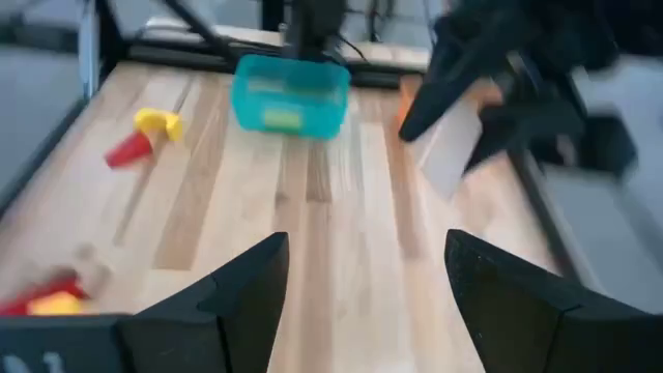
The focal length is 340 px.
Of the point at column 334, row 302 and the point at column 257, row 332, which lies nearer to the camera? Answer: The point at column 257, row 332.
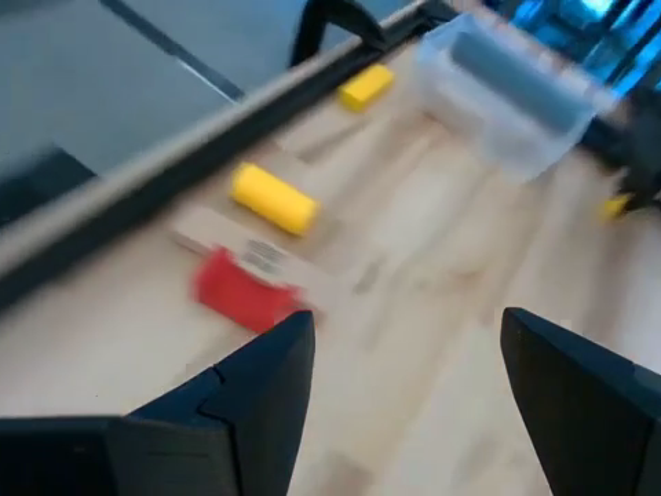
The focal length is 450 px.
Of the point at column 30, row 341 and the point at column 153, row 98, which lies nearer to the camera? Answer: The point at column 30, row 341.
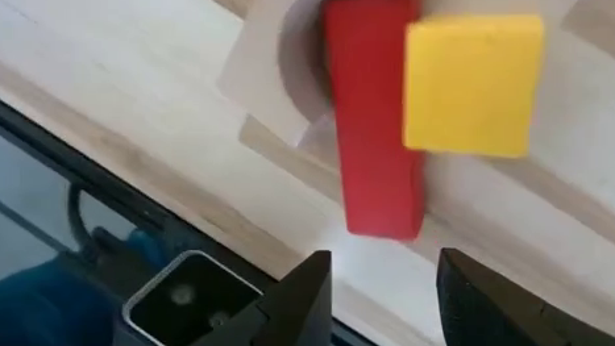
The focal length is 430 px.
Of the point at column 503, row 175 and the point at column 609, row 8, which lies nearer to the camera? Answer: The point at column 609, row 8.
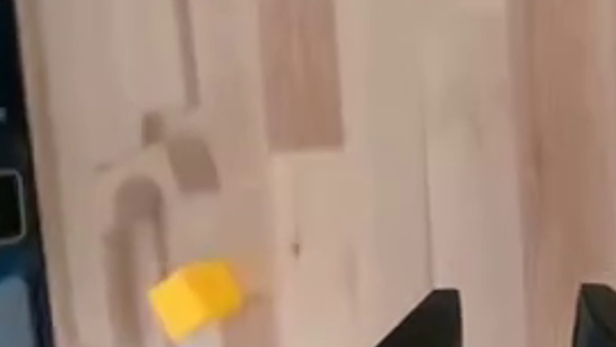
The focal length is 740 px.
Of the point at column 21, row 206 and the point at column 455, row 3, which lies nearer to the camera? Answer: The point at column 455, row 3.
